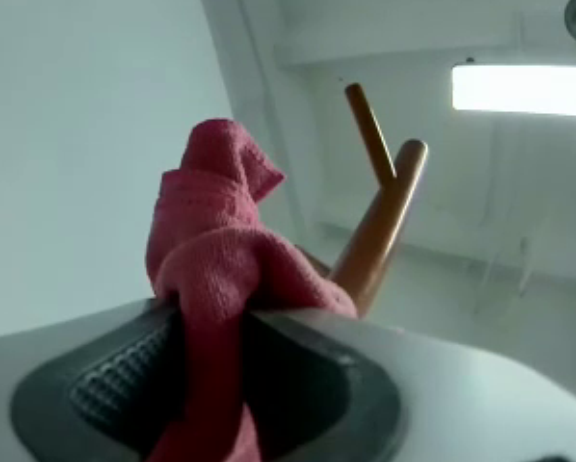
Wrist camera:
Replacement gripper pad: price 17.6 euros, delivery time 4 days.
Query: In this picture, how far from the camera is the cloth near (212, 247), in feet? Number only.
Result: 0.3
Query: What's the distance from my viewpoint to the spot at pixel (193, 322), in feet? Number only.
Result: 0.3
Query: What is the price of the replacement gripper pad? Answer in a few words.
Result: 17.6 euros
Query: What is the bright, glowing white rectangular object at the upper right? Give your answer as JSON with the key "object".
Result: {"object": "ceiling light"}
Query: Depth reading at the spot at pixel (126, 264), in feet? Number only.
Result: 3.4
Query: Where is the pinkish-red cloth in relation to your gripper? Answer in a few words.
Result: Between the gripper's fingers
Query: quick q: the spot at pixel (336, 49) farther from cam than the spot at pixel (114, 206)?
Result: yes
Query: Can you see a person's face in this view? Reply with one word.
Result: No
